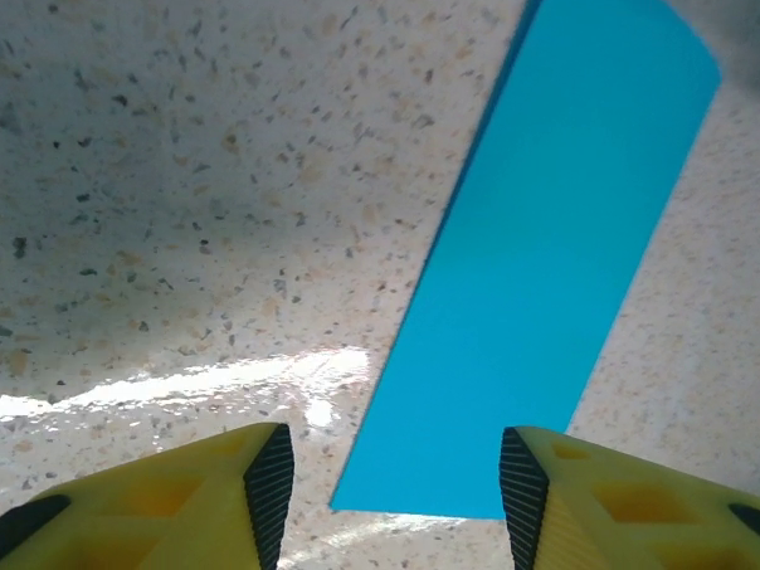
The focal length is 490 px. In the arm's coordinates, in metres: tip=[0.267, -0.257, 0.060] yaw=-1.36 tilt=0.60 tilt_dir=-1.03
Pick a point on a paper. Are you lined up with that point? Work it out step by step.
Paper: at (554, 244)
Where the gripper would land, going straight down: (298, 348)
Gap right in the image ≈ 0.098 m
Gap up in the image ≈ 0.017 m
Image right, in the arm's axes = (cos(yaw), sin(yaw)) = (cos(-1.36), sin(-1.36)) = (0.209, -0.978)
Image up, in the arm's axes = (-sin(yaw), cos(yaw)) = (0.978, 0.209)
Move = gap right × image right + gap up × image up = 0.098 × (0.209, -0.978) + 0.017 × (0.978, 0.209) = (0.037, -0.092) m
Target = tip + move = (0.267, -0.257) + (0.037, -0.092) = (0.304, -0.349) m
Distance to move = √(0.037² + (-0.092)²) = 0.099 m
Lined up (within 0.02 m)? 0.099 ≥ 0.02, so no
